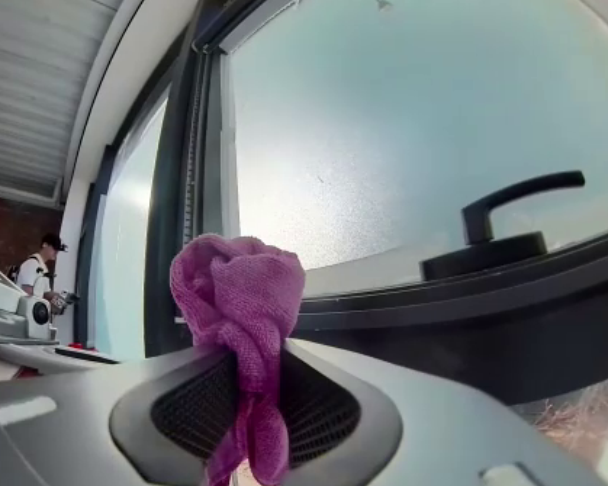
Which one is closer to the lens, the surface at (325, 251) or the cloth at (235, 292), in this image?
The cloth at (235, 292).
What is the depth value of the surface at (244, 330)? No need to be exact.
Roughly 7 cm.
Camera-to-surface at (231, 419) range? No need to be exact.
Roughly 7 cm.
